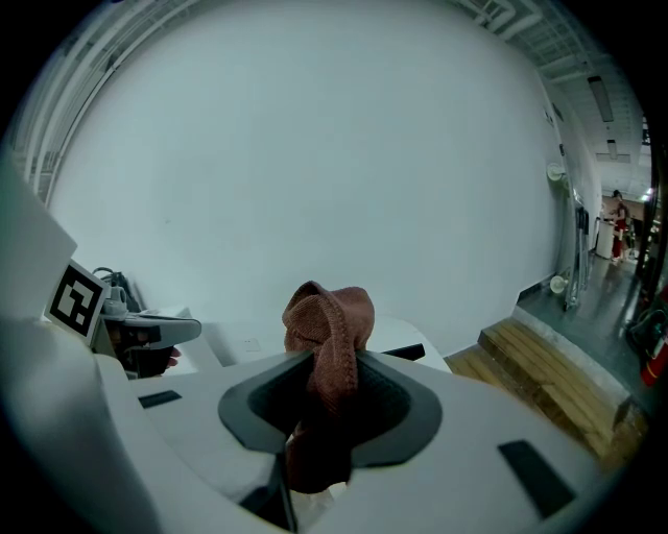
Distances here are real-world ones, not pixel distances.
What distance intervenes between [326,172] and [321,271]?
331mm

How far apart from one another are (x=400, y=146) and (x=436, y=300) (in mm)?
637

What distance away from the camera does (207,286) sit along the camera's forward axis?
1.738ft

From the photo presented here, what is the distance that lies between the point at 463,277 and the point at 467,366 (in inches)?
21.05

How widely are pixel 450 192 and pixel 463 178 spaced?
102 mm

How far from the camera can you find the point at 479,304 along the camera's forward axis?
663 millimetres

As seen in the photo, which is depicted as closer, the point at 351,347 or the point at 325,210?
the point at 351,347

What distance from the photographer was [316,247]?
523 millimetres

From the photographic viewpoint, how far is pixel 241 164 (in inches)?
16.47

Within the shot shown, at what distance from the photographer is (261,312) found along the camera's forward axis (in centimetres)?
58.1

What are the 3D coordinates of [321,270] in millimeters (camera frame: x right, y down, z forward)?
(-43, 3, 548)

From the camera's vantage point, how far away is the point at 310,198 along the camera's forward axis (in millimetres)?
475

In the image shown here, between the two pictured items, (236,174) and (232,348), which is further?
(232,348)

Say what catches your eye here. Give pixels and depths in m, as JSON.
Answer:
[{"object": "cloth", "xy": [329, 317], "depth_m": 0.098}, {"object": "fixture", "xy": [413, 352], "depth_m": 0.410}]

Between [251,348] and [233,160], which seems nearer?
[233,160]

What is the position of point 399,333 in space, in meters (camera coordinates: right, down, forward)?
(0.218, 0.214, 0.488)

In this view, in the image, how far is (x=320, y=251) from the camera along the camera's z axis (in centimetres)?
52.9

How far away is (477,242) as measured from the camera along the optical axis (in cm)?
55.8
